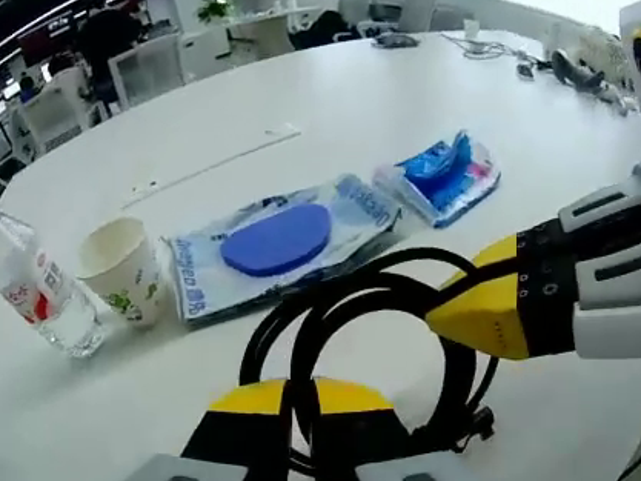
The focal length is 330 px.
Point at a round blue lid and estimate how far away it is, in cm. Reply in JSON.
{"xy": [274, 246], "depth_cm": 30.1}
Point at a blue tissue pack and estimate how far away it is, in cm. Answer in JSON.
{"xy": [440, 182], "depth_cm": 32.2}
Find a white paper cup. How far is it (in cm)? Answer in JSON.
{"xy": [120, 263], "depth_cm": 21.9}
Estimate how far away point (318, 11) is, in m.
2.65
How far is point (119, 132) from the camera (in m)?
0.70
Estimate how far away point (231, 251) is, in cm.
30.6
